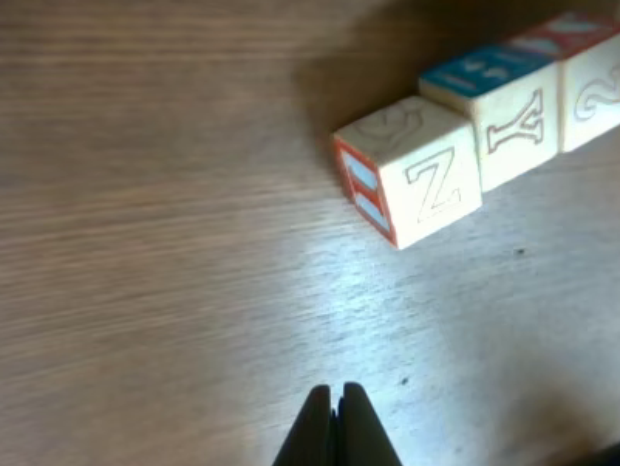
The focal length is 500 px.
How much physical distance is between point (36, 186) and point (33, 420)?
0.257 feet

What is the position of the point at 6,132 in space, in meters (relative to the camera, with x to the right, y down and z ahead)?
(-0.071, -0.024, 0.122)

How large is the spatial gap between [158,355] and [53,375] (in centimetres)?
3.0

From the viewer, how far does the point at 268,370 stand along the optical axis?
7.42 inches

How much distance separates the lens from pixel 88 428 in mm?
170

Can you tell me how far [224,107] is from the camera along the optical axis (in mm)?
138

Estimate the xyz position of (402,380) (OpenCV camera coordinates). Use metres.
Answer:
(0.042, 0.065, 0.221)

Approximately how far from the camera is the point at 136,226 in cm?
14.5

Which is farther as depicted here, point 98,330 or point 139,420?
point 139,420

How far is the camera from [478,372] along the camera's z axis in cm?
24.2

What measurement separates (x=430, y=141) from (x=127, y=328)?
10.6 centimetres

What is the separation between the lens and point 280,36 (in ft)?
0.442

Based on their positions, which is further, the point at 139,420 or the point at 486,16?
the point at 139,420

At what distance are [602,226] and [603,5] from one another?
0.336ft

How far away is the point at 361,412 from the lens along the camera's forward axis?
0.260ft

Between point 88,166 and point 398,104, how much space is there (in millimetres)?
89

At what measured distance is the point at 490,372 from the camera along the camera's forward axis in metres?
0.246

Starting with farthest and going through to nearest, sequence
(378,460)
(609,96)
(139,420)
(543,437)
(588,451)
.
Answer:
(588,451)
(543,437)
(139,420)
(609,96)
(378,460)

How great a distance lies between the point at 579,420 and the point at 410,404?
0.154 metres

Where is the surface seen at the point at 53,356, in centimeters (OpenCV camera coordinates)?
(-7.6, 3.7, 15.3)

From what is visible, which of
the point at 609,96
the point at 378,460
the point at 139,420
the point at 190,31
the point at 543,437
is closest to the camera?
the point at 378,460

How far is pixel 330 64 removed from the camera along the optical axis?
0.470ft

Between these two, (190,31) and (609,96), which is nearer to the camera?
(190,31)
